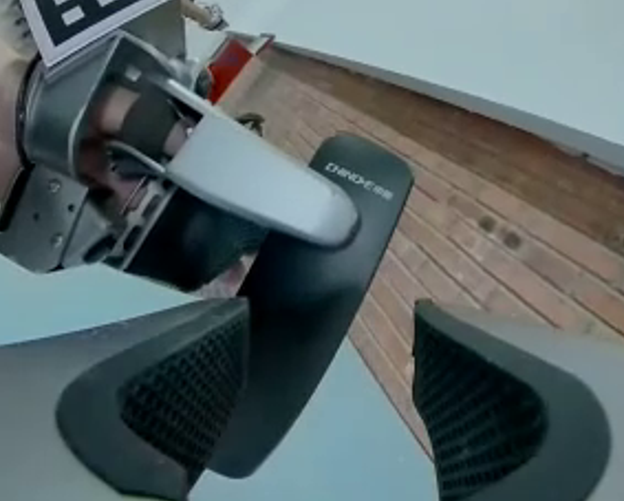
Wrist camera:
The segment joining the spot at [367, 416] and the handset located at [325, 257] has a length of 63.4cm.
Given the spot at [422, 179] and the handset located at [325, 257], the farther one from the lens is the spot at [422, 179].
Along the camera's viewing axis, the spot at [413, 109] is 95.8cm out.
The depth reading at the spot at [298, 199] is 11.9cm.
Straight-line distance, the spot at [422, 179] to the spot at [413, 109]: 27.2cm.
